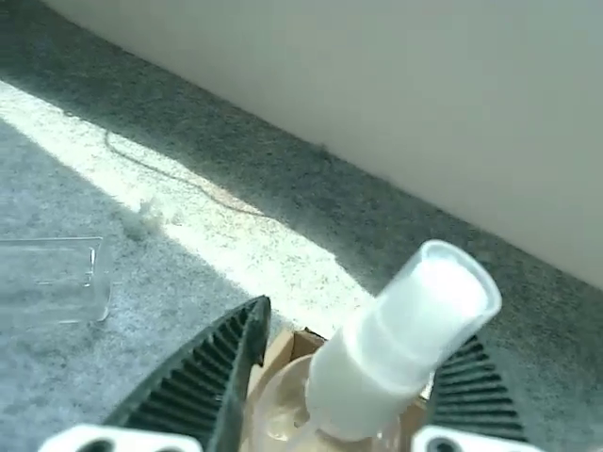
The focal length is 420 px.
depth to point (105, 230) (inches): 10.3
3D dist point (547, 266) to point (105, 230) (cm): 30.9
